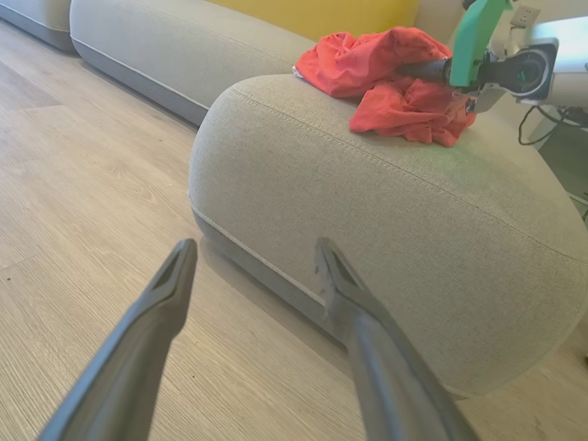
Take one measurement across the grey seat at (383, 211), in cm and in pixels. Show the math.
Actual size ≈ 55.7 cm
Edges: (201, 126), (587, 307)
Size in pixels = √((587 − 201)² + (307 − 126)²) = 426 px
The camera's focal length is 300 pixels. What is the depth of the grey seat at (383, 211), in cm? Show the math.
Depth = focal length × actual size / size in pixels = 300 × 55.7 / 426 = 39.2 cm
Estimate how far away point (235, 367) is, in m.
0.461
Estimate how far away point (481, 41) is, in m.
0.290
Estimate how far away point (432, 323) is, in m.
0.375
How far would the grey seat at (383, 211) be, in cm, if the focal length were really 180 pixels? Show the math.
Depth = focal length × actual size / size in pixels = 180 × 55.7 / 426 = 23.5 cm
